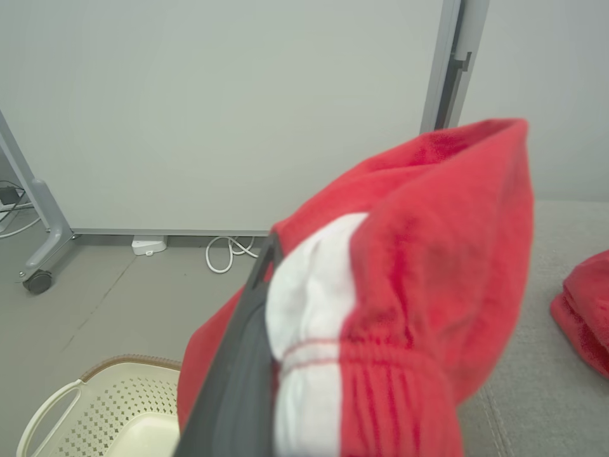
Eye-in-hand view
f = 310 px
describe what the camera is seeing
A red and white piece of fabric is held up close to the camera, with a cream basket on the left, another red cloth item on the right and a whiteboard on wheels behind.

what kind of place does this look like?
It looks like an indoor room with a grey floor and a whiteboard on a wheeled stand.

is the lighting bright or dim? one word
Bright

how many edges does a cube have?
A cube has 12 edges.

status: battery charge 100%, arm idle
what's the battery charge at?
The battery charge is at 100%.

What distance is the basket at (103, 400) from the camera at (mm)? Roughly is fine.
457 mm.

